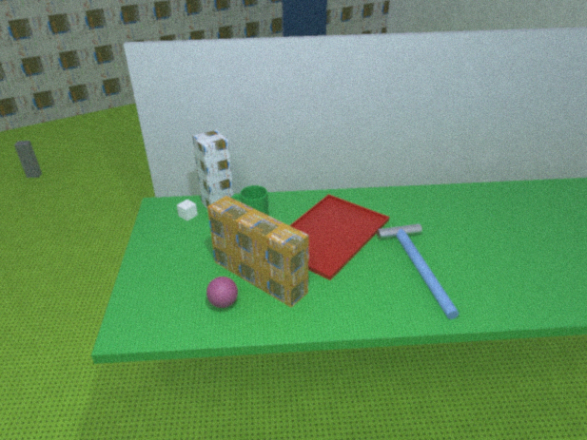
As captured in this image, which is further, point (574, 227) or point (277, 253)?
point (574, 227)

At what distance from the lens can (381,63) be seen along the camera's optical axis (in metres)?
1.387

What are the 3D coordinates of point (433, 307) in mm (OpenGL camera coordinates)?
(297, -187, -1024)

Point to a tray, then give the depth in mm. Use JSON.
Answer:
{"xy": [337, 233], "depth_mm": 1234}

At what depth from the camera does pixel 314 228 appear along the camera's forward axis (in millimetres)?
1251

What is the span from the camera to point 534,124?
5.041ft

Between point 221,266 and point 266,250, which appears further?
point 221,266

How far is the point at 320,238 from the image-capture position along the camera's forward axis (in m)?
1.218

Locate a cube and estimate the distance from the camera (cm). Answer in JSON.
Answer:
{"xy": [186, 210], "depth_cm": 127.2}

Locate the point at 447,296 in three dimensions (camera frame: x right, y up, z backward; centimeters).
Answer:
(32.6, -16.1, -101.9)

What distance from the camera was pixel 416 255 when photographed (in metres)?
1.126

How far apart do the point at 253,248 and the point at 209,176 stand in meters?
0.317

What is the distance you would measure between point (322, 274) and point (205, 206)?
0.421m

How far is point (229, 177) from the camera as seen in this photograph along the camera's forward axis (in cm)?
127.7

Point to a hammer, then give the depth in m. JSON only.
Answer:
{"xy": [420, 264], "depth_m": 1.102}

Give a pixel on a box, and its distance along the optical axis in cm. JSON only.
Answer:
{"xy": [260, 249], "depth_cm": 99.8}

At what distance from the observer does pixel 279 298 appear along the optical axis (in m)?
1.039

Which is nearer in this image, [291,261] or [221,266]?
[291,261]

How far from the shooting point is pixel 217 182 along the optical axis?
1.266 metres

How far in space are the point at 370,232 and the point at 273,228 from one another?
1.138 ft

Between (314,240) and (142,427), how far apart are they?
0.843 metres
